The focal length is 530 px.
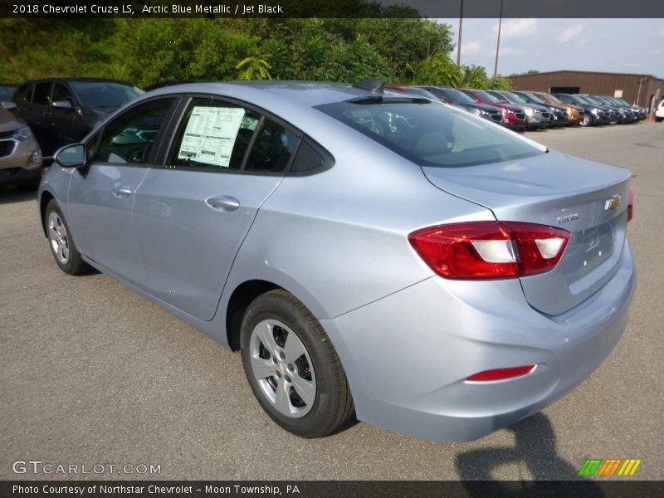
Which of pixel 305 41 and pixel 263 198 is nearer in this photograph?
pixel 263 198

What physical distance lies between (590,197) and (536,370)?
740 millimetres

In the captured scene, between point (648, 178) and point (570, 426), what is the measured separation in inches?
355

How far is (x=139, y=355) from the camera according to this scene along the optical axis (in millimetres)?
3236

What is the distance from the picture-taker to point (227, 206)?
100 inches

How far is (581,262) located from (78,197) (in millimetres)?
3323

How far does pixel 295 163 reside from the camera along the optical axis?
2402 millimetres

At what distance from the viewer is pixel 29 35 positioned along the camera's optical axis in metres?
20.6

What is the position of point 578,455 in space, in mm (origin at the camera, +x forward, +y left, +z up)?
(2373, -1092, -915)

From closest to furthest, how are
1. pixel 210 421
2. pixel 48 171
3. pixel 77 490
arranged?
pixel 77 490, pixel 210 421, pixel 48 171

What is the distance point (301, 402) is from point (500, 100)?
21.1 m

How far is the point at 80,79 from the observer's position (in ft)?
31.6

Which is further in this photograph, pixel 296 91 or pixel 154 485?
pixel 296 91

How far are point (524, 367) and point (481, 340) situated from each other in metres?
0.22

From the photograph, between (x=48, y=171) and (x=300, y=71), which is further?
(x=300, y=71)

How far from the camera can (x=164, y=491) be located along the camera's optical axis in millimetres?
2203

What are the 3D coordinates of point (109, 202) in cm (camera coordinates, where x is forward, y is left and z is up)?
(345, 144, 30)

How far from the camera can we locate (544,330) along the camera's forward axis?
1944 millimetres

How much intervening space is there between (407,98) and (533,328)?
171 centimetres

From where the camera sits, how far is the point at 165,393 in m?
2.86

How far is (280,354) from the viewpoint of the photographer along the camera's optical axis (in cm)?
247

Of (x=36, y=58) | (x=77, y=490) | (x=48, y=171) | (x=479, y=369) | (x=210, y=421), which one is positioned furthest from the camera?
(x=36, y=58)

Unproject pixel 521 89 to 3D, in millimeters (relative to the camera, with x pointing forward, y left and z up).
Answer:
(59344, -21042, 17727)
